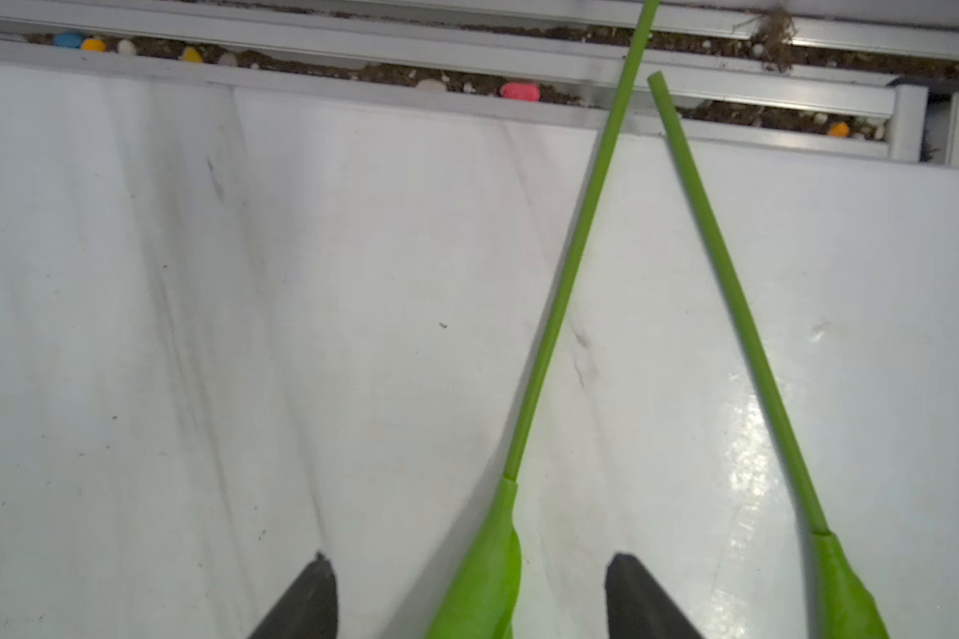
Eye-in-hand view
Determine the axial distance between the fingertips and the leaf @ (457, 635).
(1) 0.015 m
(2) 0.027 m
2
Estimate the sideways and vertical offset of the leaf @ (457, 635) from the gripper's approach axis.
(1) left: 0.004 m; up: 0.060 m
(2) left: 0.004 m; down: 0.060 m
2
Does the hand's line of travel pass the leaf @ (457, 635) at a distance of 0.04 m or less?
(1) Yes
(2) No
2
